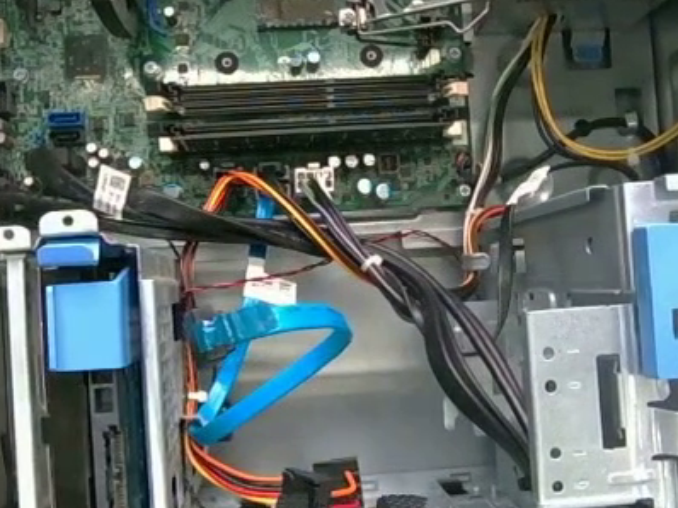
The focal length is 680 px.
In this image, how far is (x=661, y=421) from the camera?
0.21m

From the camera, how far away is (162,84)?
32.5 cm

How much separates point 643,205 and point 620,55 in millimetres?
199

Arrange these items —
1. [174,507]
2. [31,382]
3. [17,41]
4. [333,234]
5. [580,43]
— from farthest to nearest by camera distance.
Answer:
[580,43] → [17,41] → [333,234] → [174,507] → [31,382]

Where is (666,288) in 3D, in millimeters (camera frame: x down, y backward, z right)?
(10, -202, 96)

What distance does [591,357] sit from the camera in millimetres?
208

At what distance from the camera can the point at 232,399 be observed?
1.155 feet

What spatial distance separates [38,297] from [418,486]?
22.7 centimetres

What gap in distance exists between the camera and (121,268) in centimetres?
21.1

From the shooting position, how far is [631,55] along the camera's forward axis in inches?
14.89

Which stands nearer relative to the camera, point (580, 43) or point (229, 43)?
point (229, 43)

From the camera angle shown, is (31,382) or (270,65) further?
(270,65)

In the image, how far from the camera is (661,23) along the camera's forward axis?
1.211 feet

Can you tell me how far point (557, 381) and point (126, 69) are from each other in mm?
258

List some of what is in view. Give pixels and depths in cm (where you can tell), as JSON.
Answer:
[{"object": "disk", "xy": [108, 471], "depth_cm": 20.2}, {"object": "blue data cable", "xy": [271, 363]}, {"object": "black cable connector", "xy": [302, 507]}]

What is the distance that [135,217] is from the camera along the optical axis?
27.6 centimetres

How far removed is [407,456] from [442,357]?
13.2cm

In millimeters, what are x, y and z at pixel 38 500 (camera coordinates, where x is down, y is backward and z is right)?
(75, -198, -91)
